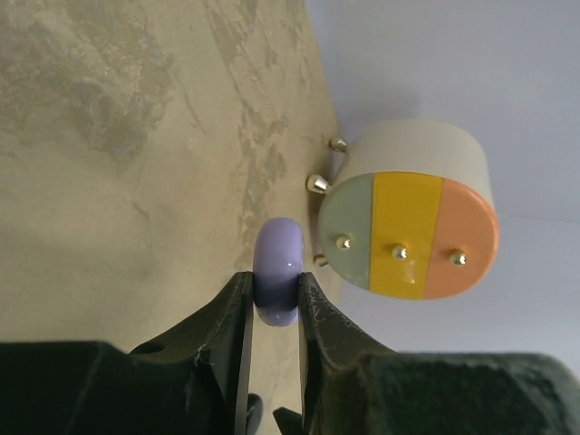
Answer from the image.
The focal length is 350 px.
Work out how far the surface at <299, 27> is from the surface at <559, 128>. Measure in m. Around 0.430 metres, point to point.
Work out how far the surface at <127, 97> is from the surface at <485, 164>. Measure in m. Around 0.492 metres, point to point.
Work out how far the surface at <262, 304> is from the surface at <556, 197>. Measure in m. Around 0.812 metres, point to point.
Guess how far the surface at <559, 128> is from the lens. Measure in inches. 21.0 inches from the camera.
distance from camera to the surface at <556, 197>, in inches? 28.5 inches.
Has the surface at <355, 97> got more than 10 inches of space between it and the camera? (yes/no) Yes.
